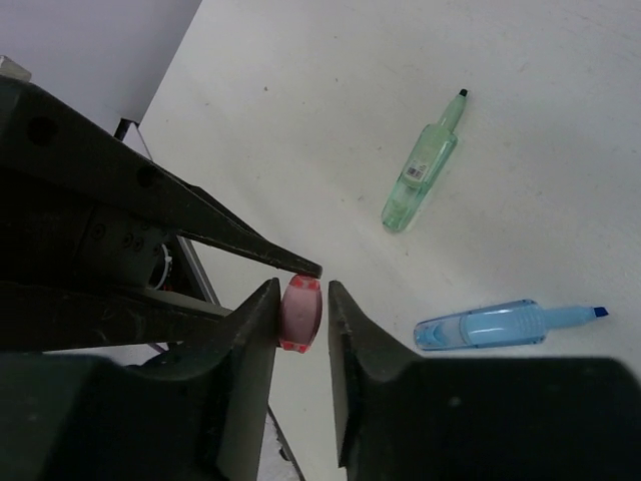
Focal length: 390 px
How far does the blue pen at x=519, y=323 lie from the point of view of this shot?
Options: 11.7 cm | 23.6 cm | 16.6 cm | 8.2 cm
23.6 cm
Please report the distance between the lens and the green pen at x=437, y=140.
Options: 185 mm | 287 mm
287 mm
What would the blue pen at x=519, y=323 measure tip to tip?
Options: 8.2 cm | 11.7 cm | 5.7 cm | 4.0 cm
11.7 cm
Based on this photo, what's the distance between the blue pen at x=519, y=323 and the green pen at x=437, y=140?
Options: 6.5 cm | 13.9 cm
13.9 cm
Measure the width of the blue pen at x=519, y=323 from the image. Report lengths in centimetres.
2.6 cm
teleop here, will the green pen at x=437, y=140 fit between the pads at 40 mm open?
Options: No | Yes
Yes
